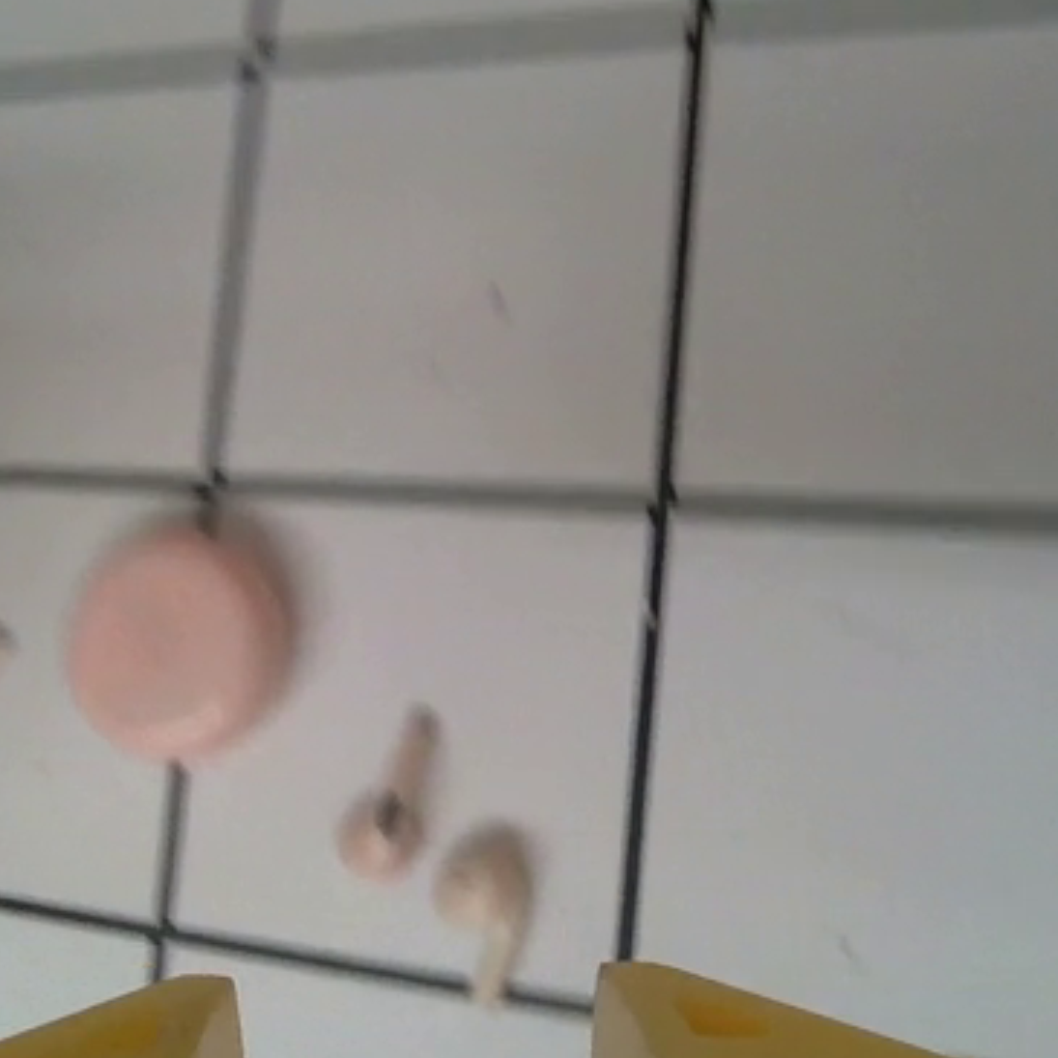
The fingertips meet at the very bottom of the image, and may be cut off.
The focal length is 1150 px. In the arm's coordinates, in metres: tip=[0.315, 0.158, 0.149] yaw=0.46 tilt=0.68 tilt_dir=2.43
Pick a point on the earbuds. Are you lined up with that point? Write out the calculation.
Earbuds: at (482, 885)
Where the gripper would land, going straight down: (625, 889)
Gap right in the picture ≈ -0.029 m
Gap up in the picture ≈ 0.001 m
Picture right, in the arm's axes = (cos(yaw), sin(yaw)) = (cos(0.46), sin(0.46)) = (0.896, 0.444)
Picture up, in the arm's axes = (-sin(yaw), cos(yaw)) = (-0.444, 0.896)
Move = gap right × picture right + gap up × picture up = -0.029 × (0.896, 0.444) + 0.001 × (-0.444, 0.896) = (-0.026, -0.012) m
Target = tip + move = (0.315, 0.158) + (-0.026, -0.012) = (0.289, 0.146) m
Distance to move = √((-0.026)² + (-0.012)²) = 0.029 m
Lined up (within 0.02 m)? 0.029 ≥ 0.02, so no
